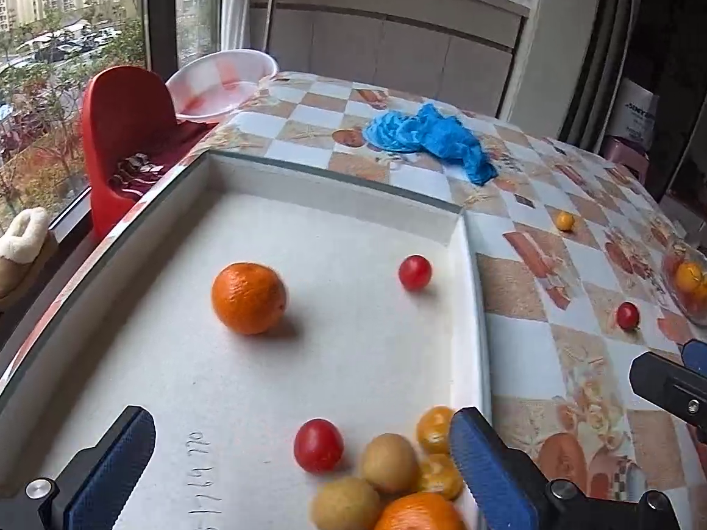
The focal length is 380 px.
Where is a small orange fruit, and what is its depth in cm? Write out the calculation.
Location: (248, 292)
Opposite edges: (211, 298), (286, 298)
Apparent span = 286 - 211 = 75 px
Actual span ≈ 3.8 cm
Depth = focal length · actual span / apparent span = 380 · 3.8 / 75 = 19.3 cm
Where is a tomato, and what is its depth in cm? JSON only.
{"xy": [319, 446], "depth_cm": 14.8}
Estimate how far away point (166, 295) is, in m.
0.214
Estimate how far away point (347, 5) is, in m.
1.168
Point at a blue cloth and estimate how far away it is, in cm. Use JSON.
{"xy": [400, 133], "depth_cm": 39.9}
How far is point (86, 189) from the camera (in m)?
0.964
